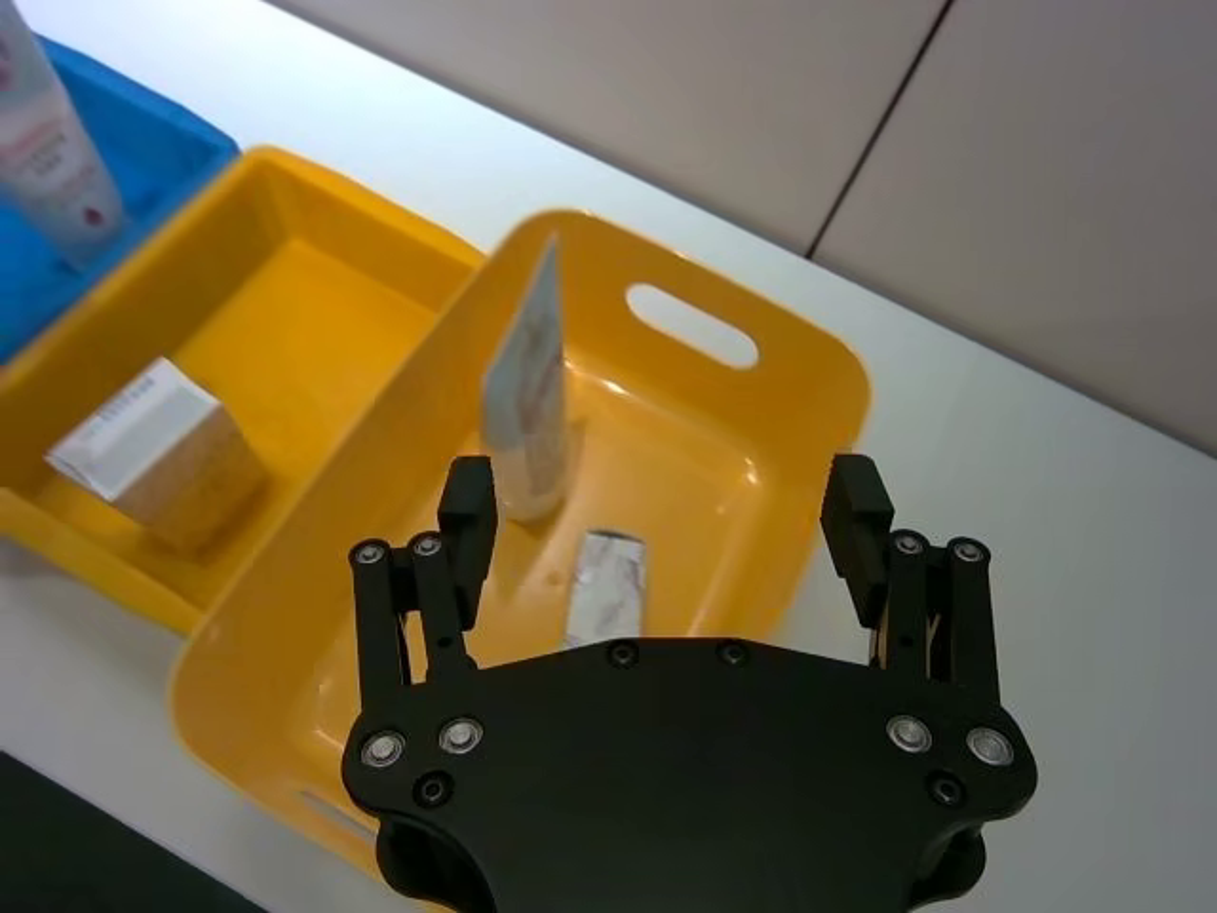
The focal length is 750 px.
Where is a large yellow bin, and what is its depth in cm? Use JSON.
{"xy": [289, 290], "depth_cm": 46.2}
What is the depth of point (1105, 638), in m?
0.447
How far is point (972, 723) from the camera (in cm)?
11.1
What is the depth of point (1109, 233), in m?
0.379
